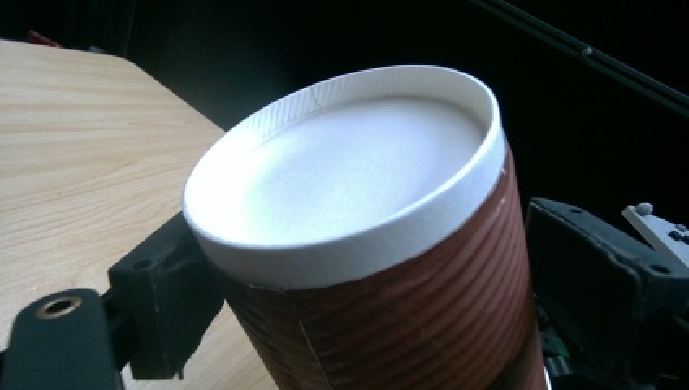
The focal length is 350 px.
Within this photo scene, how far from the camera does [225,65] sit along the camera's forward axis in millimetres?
1236

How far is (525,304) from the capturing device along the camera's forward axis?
0.075 metres

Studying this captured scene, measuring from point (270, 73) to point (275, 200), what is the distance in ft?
3.936

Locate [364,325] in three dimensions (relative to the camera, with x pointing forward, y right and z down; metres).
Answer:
(0.061, 0.003, 0.023)

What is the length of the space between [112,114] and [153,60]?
1168mm

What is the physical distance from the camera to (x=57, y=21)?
66.10 inches

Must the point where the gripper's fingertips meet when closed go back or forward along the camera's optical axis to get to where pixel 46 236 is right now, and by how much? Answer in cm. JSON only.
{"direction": "forward", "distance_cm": 11.5}

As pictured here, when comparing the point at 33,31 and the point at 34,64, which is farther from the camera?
the point at 33,31

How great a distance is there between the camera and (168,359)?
7.2 centimetres

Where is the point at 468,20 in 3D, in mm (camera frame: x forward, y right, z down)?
(932, 330, -465)

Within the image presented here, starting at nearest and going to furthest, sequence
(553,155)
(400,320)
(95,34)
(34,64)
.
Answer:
(400,320), (34,64), (553,155), (95,34)

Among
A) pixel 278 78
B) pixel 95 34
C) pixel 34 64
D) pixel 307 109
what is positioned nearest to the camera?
pixel 307 109

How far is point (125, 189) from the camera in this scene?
0.298 meters

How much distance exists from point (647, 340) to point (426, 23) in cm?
105.4

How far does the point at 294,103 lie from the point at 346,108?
1.5 centimetres

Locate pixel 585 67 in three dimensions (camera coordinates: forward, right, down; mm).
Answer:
(838, 578, -307)

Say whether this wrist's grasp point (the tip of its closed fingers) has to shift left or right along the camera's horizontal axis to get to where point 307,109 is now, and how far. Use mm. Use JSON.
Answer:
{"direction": "left", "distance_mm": 20}

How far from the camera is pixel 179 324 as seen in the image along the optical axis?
73mm

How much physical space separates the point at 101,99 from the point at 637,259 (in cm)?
48.0

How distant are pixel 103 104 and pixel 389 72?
16.27 inches

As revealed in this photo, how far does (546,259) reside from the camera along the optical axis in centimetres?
8.4

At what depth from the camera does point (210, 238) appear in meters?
0.066

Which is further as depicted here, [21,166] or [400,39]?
[400,39]

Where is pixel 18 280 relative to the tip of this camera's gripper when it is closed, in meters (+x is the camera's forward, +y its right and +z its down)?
(0.085, -0.194, 0.041)

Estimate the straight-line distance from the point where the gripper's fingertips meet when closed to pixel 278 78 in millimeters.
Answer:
1154

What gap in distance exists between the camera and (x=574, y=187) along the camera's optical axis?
0.906m

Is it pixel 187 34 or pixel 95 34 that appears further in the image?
pixel 95 34
